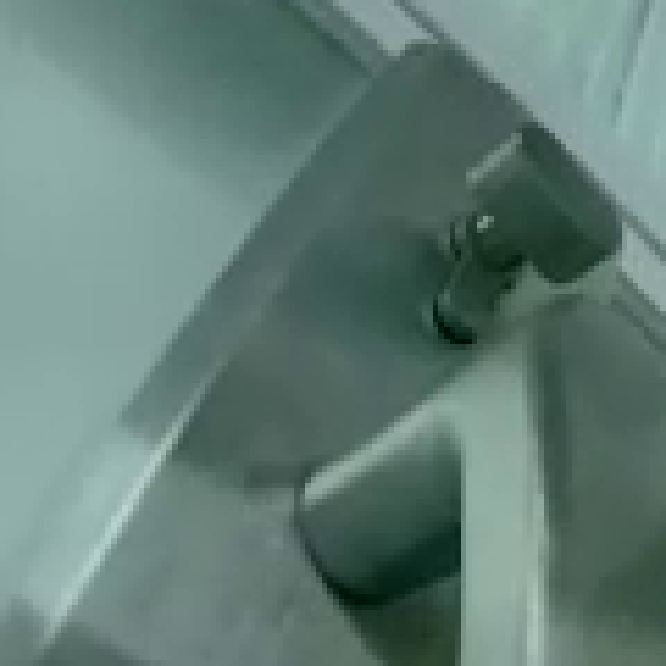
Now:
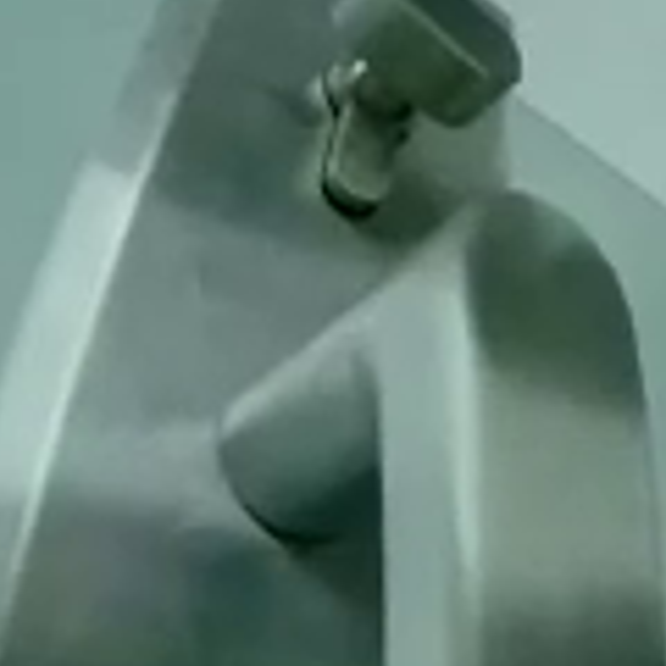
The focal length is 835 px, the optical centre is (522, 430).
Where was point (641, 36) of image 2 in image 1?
out of view
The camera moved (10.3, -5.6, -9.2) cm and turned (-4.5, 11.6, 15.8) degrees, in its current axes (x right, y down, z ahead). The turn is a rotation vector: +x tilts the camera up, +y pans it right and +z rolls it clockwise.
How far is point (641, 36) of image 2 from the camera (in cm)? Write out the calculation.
Match in image 1: out of view, so can't triangulate
Estimated depth ≈ 58.5 cm
